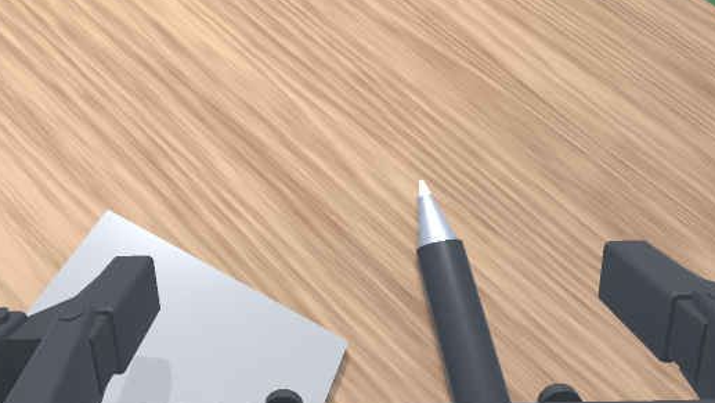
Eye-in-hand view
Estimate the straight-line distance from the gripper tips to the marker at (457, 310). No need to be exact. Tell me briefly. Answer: Close to 58 millimeters.
